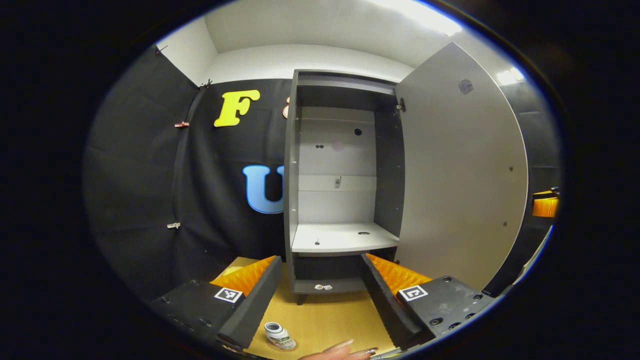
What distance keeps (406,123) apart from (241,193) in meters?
0.92

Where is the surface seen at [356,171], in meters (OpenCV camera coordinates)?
(0.179, -0.057, 0.746)

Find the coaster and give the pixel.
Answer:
[293, 345]

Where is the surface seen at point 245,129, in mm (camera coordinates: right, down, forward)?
(-463, -380, 884)

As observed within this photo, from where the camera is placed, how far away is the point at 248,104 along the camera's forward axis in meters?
0.88

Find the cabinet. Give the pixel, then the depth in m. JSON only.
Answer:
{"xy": [345, 185], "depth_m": 0.745}

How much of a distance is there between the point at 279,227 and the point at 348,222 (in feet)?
1.38

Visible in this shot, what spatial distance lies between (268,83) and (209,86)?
527 mm

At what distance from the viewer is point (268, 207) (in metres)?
0.91

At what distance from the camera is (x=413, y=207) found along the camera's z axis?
41.3 cm

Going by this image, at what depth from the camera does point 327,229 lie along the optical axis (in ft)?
2.13

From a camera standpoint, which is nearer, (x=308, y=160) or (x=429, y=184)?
(x=429, y=184)

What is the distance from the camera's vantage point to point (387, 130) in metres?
0.61

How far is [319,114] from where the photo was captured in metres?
0.73

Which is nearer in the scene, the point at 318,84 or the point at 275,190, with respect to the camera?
the point at 318,84

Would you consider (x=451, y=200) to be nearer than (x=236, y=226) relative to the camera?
Yes

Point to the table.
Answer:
(324, 320)

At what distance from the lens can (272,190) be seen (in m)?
0.91

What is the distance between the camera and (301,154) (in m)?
0.73

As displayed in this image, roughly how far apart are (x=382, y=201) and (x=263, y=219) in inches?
26.56
